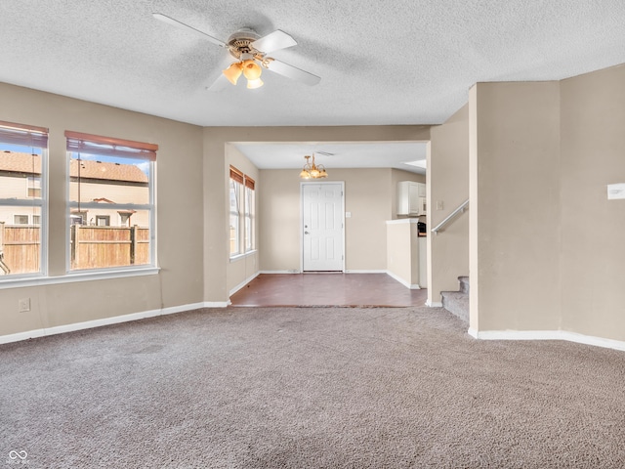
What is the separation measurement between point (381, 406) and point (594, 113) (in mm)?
2972

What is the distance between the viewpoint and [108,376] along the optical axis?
2258 mm

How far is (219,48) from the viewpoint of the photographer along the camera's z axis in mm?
2451

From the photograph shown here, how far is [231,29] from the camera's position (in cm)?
217

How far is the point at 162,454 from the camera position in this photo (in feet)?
4.80

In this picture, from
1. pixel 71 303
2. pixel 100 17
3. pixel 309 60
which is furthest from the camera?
pixel 71 303

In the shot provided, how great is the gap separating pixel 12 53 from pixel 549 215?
4.54 metres

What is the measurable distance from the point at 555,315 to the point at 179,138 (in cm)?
443

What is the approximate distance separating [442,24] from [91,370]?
3370mm

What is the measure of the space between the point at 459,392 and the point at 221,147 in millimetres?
3745

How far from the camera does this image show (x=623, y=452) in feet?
4.80

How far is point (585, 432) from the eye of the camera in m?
1.61

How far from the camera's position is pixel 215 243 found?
170 inches

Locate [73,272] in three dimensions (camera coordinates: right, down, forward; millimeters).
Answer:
(-2446, 385, 3391)

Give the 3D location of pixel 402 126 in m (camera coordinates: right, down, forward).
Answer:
(1.17, -1.39, 4.28)

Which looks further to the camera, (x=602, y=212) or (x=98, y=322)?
(x=98, y=322)

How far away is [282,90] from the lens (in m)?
3.17

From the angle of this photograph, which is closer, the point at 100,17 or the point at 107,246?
the point at 100,17

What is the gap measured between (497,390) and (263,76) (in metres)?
2.94

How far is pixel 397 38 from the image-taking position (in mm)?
2314

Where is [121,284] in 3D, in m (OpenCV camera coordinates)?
(-2.12, 0.56, 3.68)

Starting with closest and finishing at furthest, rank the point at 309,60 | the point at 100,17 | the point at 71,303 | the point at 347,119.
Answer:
the point at 100,17
the point at 309,60
the point at 71,303
the point at 347,119
